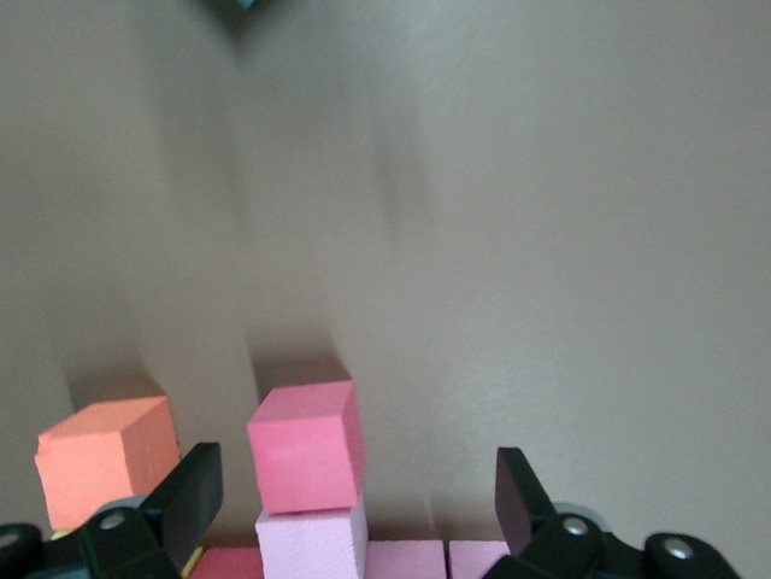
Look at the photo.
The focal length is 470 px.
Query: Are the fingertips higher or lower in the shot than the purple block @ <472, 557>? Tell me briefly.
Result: In the shot, the fingertips appear higher than the purple block @ <472, 557>.
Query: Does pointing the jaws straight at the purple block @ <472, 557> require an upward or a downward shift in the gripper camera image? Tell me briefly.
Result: Down, in the image.
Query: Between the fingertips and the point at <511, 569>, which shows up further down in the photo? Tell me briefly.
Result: In the photo, the point at <511, 569> appears further down.
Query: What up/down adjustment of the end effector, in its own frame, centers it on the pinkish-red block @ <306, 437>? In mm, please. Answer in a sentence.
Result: It's 31 mm down in the gripper's frame.
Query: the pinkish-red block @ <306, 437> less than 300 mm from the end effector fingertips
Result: yes
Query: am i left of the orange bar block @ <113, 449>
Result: no
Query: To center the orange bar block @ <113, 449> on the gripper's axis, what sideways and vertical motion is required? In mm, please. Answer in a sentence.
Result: It's 158 mm left and 42 mm down.
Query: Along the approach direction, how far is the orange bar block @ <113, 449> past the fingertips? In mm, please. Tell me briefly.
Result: 114 mm in the pointing direction.
